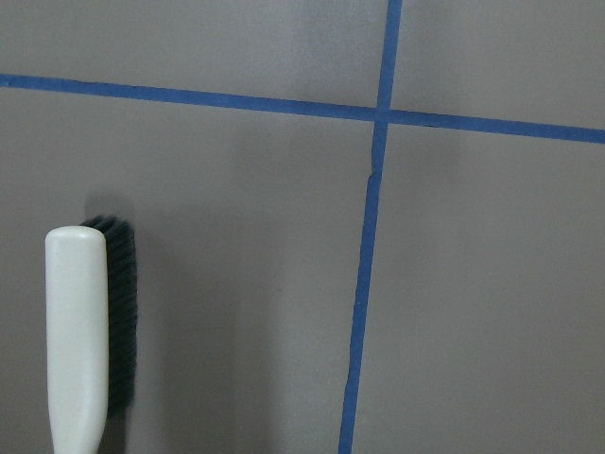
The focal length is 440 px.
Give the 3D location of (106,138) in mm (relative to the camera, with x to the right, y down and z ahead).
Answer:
(-150, -66, 332)

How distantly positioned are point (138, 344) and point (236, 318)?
0.080 metres

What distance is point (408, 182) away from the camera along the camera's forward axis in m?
0.325

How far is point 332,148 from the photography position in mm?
326

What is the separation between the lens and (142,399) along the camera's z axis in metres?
0.340

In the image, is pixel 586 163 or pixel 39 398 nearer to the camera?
pixel 586 163

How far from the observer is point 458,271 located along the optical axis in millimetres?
327

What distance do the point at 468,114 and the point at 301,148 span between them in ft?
0.411

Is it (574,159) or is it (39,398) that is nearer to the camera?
(574,159)

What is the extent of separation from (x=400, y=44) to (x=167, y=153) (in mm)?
191

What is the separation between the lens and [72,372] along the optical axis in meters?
0.299

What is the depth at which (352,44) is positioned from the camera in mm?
322

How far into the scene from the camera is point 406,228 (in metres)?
0.327

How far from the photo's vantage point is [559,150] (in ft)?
1.050

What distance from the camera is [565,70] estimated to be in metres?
0.317

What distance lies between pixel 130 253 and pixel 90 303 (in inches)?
1.99

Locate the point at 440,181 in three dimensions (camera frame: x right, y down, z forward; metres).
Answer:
(0.102, -0.033, 0.324)

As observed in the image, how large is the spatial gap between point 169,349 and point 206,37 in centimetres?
23.8

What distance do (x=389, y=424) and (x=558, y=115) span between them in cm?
26.1

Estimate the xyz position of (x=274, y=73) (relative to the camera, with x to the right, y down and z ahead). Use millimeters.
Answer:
(-22, -113, 325)
